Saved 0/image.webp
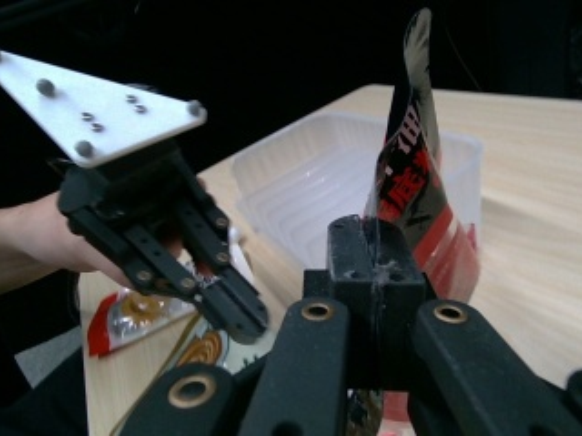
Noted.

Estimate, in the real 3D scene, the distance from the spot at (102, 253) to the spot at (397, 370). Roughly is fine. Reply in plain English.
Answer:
The distance of the spot at (102, 253) from the spot at (397, 370) is about 20 centimetres.
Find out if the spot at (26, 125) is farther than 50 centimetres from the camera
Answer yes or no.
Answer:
Yes
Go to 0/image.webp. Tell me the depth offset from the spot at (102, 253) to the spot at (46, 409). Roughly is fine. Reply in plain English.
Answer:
From the camera, the spot at (46, 409) is more distant than the spot at (102, 253) by 19 centimetres.
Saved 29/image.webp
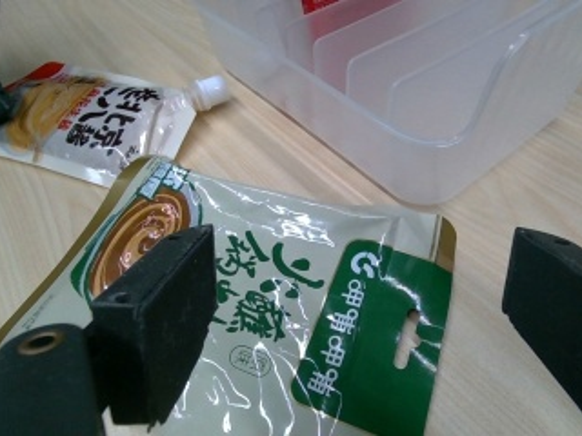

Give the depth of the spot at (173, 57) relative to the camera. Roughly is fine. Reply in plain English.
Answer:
The spot at (173, 57) is at a depth of 33 centimetres.
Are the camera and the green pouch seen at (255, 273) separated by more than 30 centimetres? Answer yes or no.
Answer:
No
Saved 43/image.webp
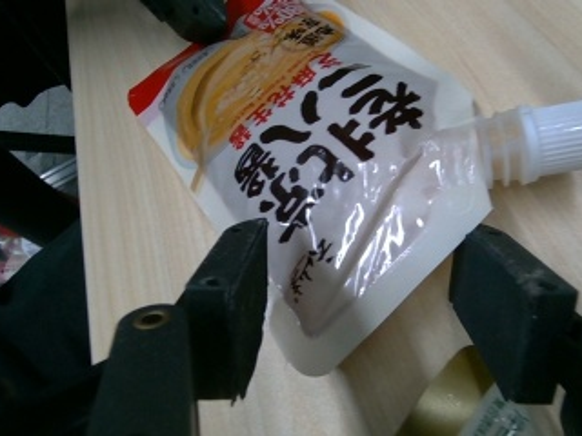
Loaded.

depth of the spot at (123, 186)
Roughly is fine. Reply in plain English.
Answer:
Seen from the camera, the spot at (123, 186) lies at a depth of 17 centimetres.
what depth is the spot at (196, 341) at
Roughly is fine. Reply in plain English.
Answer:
The distance from the camera to the spot at (196, 341) comes out to 7 centimetres.
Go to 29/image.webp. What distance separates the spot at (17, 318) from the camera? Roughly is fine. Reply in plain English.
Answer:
Relative to the camera, the spot at (17, 318) sits at a depth of 19 centimetres.
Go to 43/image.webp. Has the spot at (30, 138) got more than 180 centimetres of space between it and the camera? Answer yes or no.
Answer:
No
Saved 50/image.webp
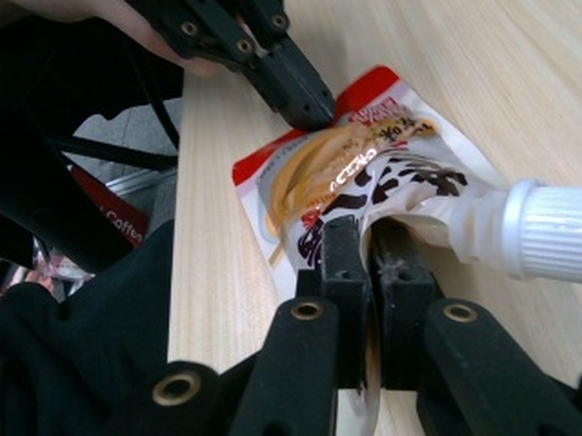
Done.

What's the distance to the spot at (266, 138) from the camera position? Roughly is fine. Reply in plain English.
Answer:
The photo places the spot at (266, 138) at a depth of 21 centimetres.
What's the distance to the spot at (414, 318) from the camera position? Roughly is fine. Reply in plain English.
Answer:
The photo places the spot at (414, 318) at a depth of 7 centimetres.
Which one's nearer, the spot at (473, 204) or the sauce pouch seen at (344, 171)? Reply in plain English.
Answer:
Between the spot at (473, 204) and the sauce pouch seen at (344, 171), the one closer to the camera is the spot at (473, 204).
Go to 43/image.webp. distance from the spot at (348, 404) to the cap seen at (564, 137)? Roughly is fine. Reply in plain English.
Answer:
Going straight from the spot at (348, 404) to the cap seen at (564, 137) covers 9 centimetres.
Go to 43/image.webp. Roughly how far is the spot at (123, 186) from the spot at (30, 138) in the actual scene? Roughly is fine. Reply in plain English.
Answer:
Straight-line distance, the spot at (123, 186) to the spot at (30, 138): 116 centimetres.
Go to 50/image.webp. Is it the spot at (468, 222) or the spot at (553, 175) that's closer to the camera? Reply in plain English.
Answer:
Of the spot at (468, 222) and the spot at (553, 175), the camera is closer to the spot at (468, 222).
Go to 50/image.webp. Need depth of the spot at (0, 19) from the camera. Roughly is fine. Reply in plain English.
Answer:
The range from the camera to the spot at (0, 19) is 24 centimetres.
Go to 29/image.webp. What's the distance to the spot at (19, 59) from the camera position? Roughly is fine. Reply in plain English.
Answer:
The spot at (19, 59) is at a depth of 36 centimetres.
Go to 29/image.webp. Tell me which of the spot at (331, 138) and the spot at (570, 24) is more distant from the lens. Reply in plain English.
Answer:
Of the spot at (331, 138) and the spot at (570, 24), the one sitting further away is the spot at (331, 138).
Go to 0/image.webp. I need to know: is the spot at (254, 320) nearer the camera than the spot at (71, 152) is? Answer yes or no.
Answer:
No
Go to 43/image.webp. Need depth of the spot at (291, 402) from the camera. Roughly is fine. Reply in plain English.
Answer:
Seen from the camera, the spot at (291, 402) lies at a depth of 11 centimetres.
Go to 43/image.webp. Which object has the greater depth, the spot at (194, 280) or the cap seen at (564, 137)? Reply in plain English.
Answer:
Between the spot at (194, 280) and the cap seen at (564, 137), the more distant from the lens is the cap seen at (564, 137).
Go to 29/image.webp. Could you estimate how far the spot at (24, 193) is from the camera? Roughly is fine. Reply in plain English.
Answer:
Looking through the camera, the spot at (24, 193) is about 24 centimetres away.
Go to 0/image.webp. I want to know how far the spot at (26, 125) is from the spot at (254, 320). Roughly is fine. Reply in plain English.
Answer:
The Euclidean distance from the spot at (26, 125) to the spot at (254, 320) measures 109 centimetres.
